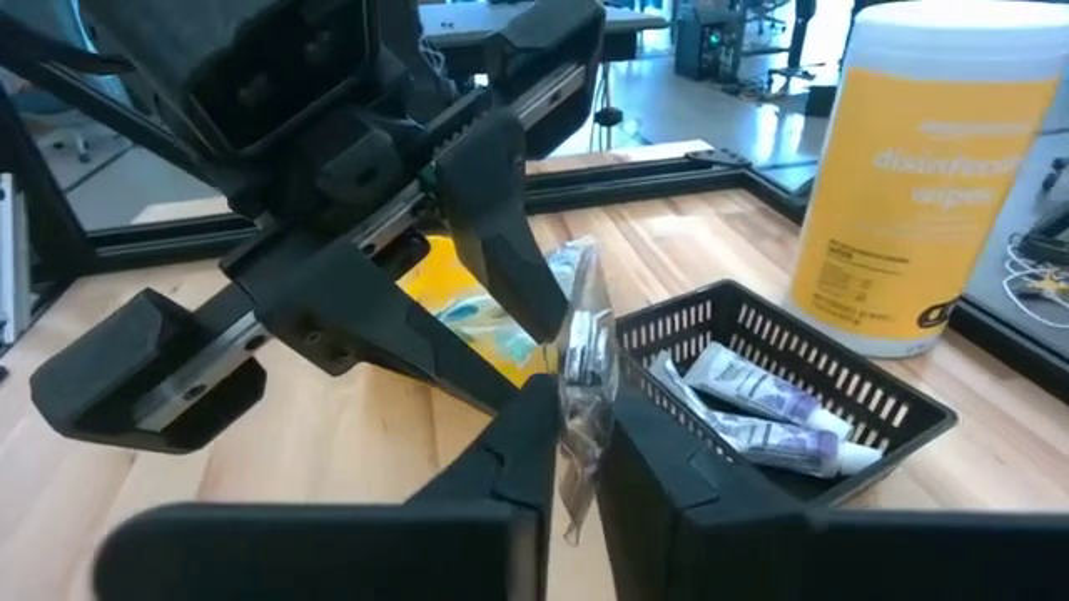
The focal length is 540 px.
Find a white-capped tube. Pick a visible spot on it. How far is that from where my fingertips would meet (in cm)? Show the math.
Where the fingertips would meet: pixel (583, 397), depth ~ 10.9 cm
White-capped tube: pixel (725, 376), depth ~ 34.8 cm
Forward = object depth - fingertip depth = 34.8 - 10.9 = 23.9 cm
Right of the fingertips ~ 11.5 cm
Down from the fingertips ~ 2.8 cm
Total distance = sqrt(forward**2 + right**2 + down**2) = sqrt(23.9**2 + 11.5**2 + 2.8**2) = 26.7 cm
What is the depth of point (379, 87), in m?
0.152
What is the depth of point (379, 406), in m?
0.363
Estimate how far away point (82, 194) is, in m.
2.952
